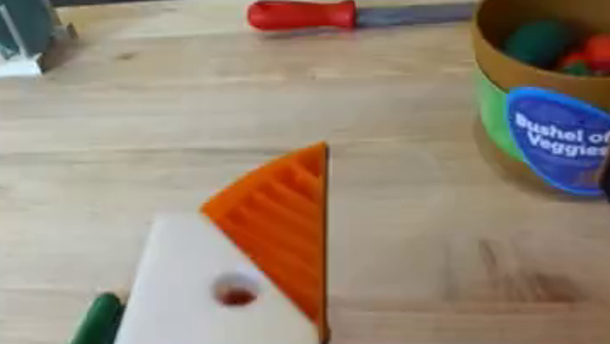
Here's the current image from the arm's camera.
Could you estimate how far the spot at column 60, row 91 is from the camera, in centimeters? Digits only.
58.9

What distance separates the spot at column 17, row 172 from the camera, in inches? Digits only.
19.8

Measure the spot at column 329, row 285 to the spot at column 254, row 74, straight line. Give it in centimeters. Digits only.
25.2

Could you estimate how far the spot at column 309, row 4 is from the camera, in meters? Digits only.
0.587

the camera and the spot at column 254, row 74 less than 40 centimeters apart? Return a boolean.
False

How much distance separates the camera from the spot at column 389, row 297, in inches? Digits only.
14.1

